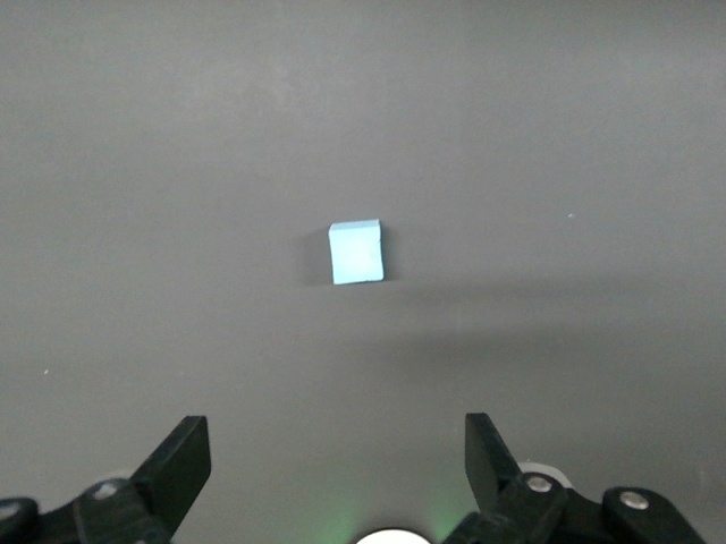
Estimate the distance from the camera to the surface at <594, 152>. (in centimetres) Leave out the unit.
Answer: 52.7
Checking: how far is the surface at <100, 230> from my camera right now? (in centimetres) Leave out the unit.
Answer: 55.3
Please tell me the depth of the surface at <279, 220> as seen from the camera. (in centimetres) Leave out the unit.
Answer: 55.0
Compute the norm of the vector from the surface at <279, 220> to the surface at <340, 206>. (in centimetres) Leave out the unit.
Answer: 7.9
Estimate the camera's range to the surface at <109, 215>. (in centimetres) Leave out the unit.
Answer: 54.9
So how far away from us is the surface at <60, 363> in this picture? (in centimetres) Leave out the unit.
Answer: 59.7
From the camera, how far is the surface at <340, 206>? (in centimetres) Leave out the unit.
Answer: 54.5
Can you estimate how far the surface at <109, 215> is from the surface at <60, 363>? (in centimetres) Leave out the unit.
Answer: 22.3
